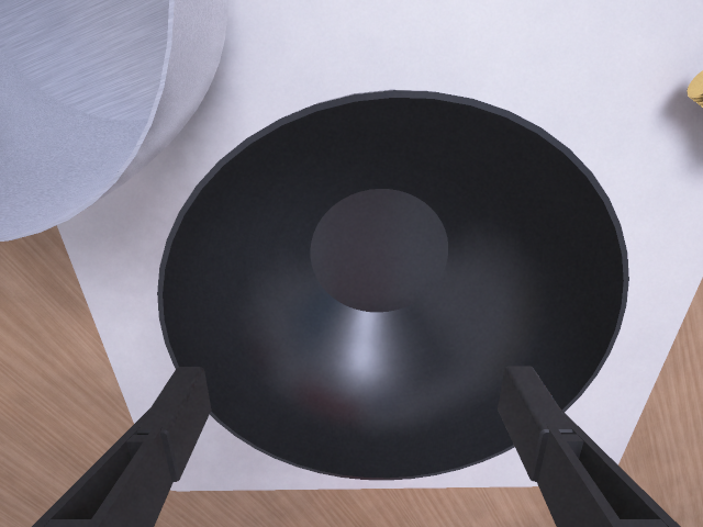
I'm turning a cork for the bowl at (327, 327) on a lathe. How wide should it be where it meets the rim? About 0.185 m.
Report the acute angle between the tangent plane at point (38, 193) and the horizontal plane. About 84 degrees.
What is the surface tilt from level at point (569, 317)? About 67 degrees.
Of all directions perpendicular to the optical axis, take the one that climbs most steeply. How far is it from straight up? About 62 degrees.
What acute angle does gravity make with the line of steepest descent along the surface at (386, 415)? About 30 degrees.
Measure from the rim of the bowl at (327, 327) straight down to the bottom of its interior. About 0.075 m.
